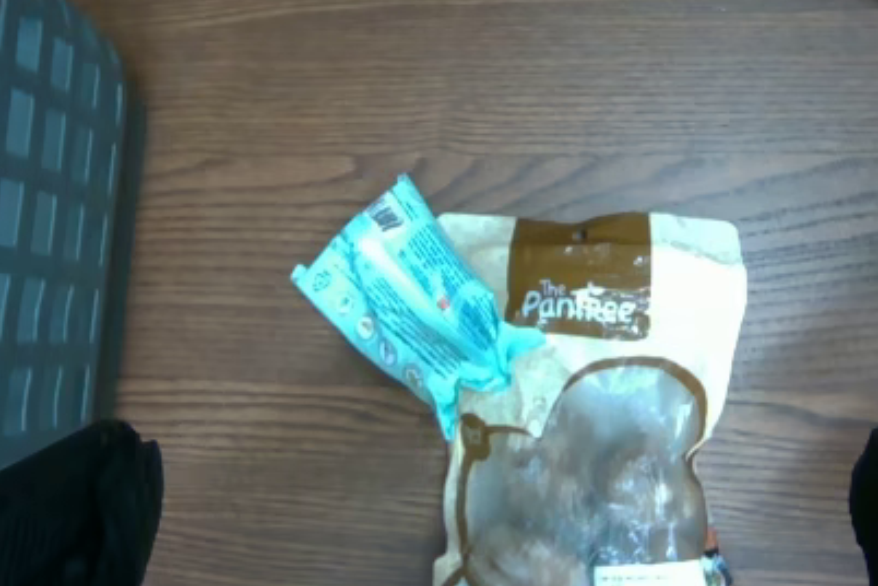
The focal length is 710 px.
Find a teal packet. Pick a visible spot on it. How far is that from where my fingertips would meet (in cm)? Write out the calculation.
Where the fingertips would meet: at (479, 465), depth: about 9.5 cm
Teal packet: at (389, 285), depth: about 33.5 cm
Forward = object depth - fingertip depth = 33.5 - 9.5 = 24.0 cm
Right of the fingertips: about -4.5 cm
Down from the fingertips: about 0.0 cm
Straight-line distance = sqrt(forward^2 + right^2 + down^2) = sqrt(24.0^2 + (-4.5)^2 + 0.0^2) = 24.4 cm
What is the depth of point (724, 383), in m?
0.332
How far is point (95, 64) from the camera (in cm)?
33.7
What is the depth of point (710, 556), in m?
0.310
